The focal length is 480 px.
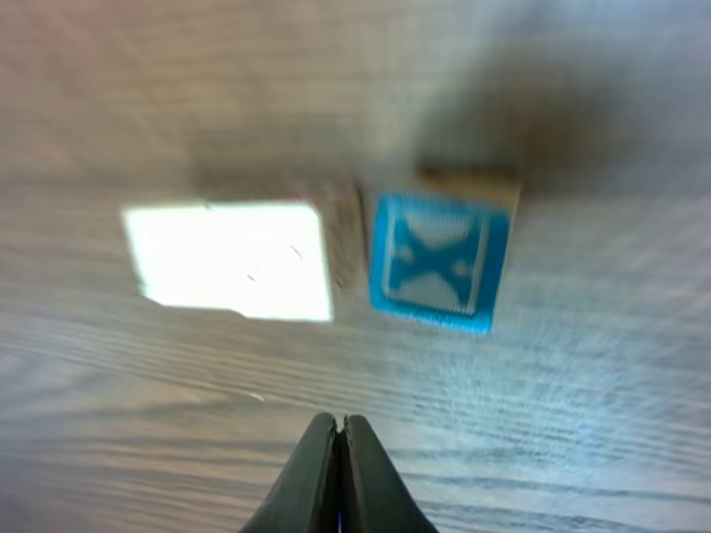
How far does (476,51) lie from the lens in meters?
0.122

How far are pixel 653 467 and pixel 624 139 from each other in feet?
0.308

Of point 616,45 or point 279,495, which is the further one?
point 616,45

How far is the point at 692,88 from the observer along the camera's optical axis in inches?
4.34

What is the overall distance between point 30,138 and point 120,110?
50mm

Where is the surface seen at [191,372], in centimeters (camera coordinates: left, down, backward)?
(6.7, 4.3, -19.4)

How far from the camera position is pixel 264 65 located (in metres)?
0.142

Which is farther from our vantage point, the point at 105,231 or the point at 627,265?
the point at 105,231

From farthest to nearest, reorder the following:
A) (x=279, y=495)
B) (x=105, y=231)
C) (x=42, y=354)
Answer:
(x=42, y=354)
(x=105, y=231)
(x=279, y=495)

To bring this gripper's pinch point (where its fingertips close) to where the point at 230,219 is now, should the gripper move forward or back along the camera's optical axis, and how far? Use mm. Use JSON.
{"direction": "forward", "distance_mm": 33}

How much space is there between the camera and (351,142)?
14.1cm

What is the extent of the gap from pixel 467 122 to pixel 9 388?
0.868ft

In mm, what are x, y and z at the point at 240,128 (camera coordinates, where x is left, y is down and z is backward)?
(37, -44, -151)

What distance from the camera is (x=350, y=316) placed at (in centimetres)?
16.0

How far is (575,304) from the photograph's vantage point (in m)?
0.134

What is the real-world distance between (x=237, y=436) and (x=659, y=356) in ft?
0.502

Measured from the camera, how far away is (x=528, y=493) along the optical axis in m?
0.158

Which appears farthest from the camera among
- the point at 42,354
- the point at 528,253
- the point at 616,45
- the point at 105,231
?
the point at 42,354

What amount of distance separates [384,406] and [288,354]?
0.127 ft

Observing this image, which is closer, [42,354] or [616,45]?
[616,45]

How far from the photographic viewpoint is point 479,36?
0.121 metres

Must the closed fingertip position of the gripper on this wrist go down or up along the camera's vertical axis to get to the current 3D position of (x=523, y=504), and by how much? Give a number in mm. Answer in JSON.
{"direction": "down", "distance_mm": 44}

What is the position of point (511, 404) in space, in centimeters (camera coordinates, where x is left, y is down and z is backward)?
(-4.8, 4.3, -15.0)

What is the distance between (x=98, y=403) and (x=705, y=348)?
238 millimetres

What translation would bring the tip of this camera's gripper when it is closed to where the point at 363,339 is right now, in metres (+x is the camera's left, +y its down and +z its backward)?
(-0.006, -0.010, -0.066)

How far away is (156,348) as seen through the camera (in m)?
0.197

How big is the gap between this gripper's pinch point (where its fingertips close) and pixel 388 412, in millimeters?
75
